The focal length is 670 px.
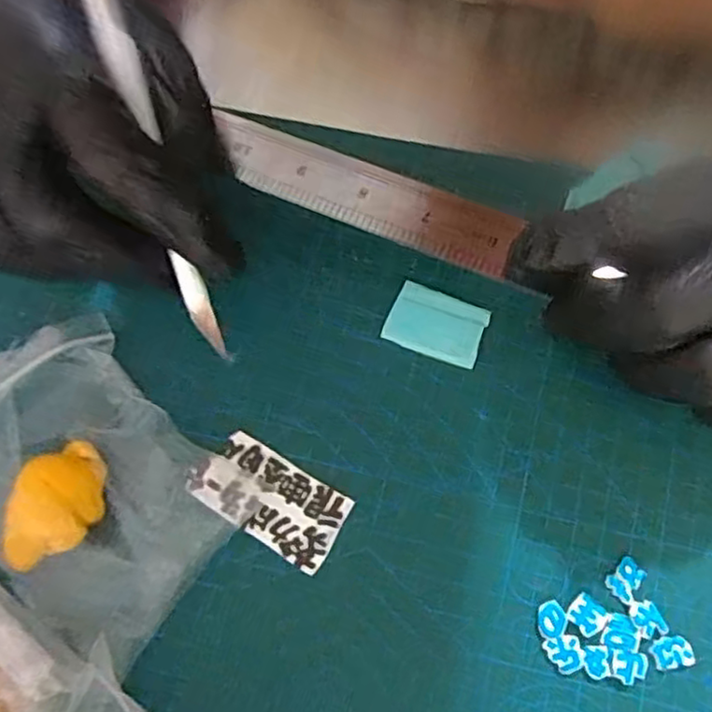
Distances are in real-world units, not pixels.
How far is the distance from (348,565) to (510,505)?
0.061 m

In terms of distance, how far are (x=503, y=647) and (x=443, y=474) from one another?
61mm

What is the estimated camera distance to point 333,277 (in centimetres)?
27.3

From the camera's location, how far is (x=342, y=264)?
0.273 meters

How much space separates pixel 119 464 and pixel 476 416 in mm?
133

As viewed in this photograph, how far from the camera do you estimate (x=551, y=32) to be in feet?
0.961

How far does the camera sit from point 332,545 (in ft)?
0.806

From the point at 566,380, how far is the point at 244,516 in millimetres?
129

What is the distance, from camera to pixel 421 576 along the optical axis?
237 mm

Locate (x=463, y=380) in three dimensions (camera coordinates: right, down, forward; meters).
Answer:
(0.042, 0.009, 0.253)

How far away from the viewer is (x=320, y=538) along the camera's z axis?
0.247 m

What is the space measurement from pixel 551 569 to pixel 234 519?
0.115 meters

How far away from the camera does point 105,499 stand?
258 millimetres

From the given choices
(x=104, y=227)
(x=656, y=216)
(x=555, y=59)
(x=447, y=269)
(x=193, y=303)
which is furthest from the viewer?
(x=555, y=59)

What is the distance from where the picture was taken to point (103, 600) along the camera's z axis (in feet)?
0.813

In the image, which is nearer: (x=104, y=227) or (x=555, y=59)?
(x=104, y=227)

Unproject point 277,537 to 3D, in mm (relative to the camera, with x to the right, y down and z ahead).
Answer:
(-27, 65, 250)

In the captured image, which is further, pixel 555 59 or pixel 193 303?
pixel 555 59

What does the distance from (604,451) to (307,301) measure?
0.418ft

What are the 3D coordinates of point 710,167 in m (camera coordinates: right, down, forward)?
(0.103, -0.055, 0.183)

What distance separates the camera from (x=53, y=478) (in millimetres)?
251

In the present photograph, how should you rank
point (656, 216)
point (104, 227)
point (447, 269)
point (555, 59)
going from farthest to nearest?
point (555, 59) → point (447, 269) → point (104, 227) → point (656, 216)

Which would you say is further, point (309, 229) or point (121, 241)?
point (309, 229)
